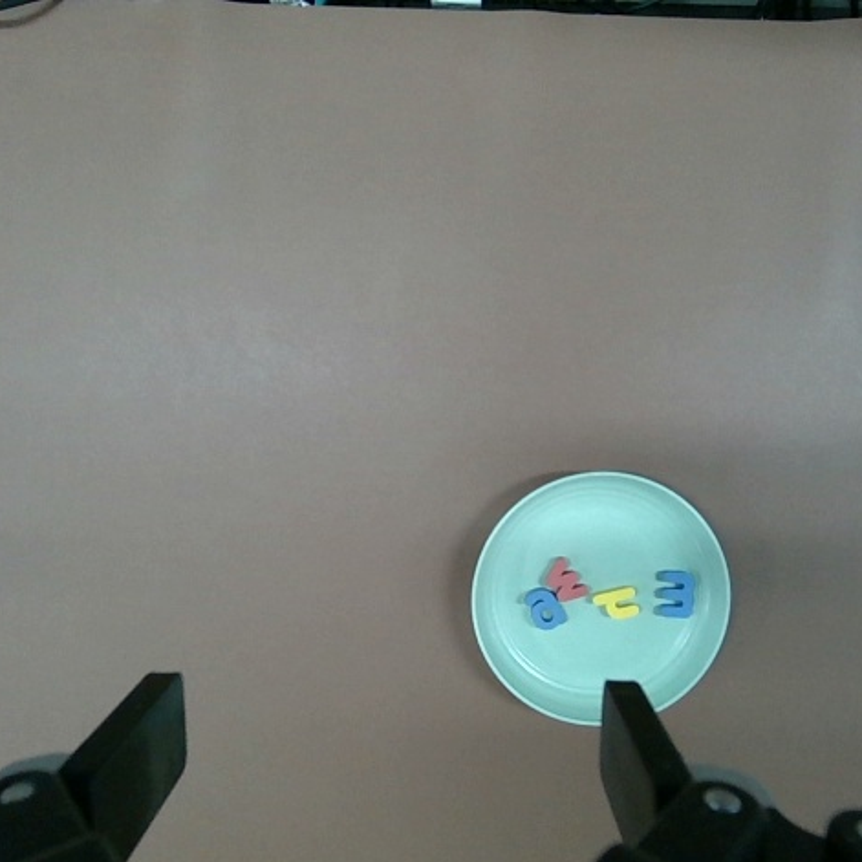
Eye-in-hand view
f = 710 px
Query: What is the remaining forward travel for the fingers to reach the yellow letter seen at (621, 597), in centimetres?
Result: Still 39.1 cm.
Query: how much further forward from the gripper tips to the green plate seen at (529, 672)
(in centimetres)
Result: Roughly 38.8 cm.
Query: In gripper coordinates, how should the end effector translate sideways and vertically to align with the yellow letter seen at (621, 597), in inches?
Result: Move the gripper 6.0 in right and 3.6 in down.
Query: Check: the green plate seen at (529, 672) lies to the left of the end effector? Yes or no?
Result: No
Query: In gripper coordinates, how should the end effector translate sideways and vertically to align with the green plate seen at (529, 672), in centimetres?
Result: To center the green plate seen at (529, 672) on the tool axis, the gripper moves 8.2 cm right and 15.2 cm down.
